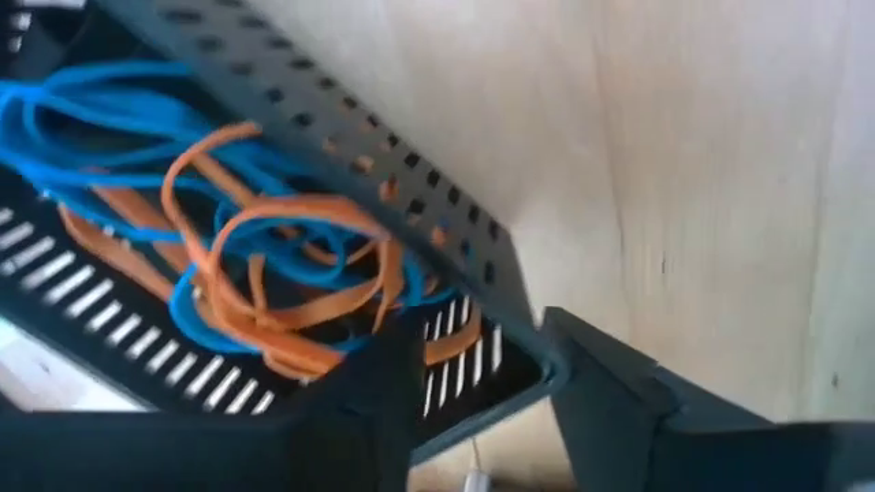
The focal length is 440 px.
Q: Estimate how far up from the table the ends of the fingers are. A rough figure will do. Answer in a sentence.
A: I'd estimate 3 cm.
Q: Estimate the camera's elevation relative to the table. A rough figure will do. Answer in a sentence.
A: It's 12 cm up.
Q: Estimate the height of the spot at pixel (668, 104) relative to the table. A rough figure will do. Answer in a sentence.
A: Its height is 0 cm.
